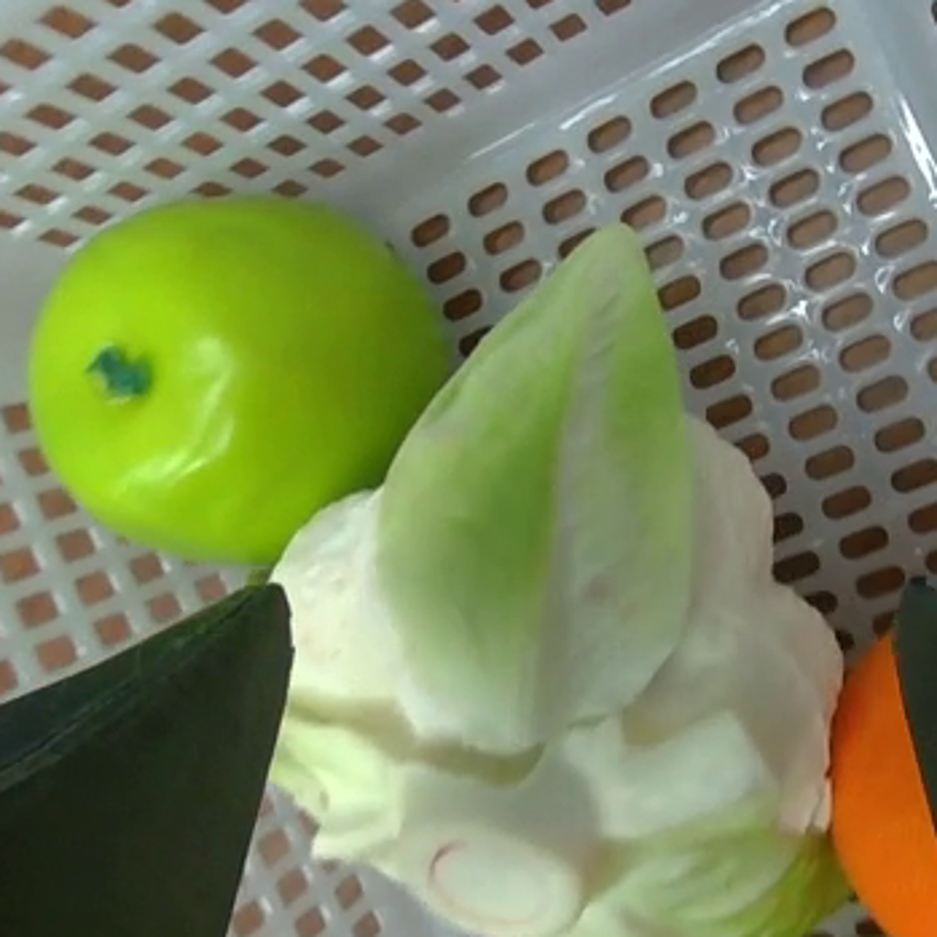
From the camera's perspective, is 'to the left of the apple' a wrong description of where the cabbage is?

yes

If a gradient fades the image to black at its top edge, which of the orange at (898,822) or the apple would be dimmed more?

the apple

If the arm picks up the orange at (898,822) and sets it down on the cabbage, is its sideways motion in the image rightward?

no

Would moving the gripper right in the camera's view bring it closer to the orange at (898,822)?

yes

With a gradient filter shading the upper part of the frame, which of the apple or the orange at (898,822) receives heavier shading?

the apple

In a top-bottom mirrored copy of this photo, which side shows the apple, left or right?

left

